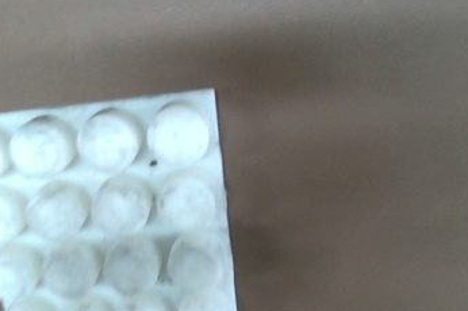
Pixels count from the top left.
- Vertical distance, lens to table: 23.8 cm
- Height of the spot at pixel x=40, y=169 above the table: 1.7 cm
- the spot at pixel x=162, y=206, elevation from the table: 1.6 cm
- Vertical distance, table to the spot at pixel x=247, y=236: 0.0 cm
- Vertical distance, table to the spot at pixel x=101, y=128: 1.8 cm
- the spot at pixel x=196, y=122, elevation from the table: 1.7 cm
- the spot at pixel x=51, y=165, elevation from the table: 1.7 cm
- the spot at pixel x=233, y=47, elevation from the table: 0.0 cm
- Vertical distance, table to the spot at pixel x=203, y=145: 1.8 cm
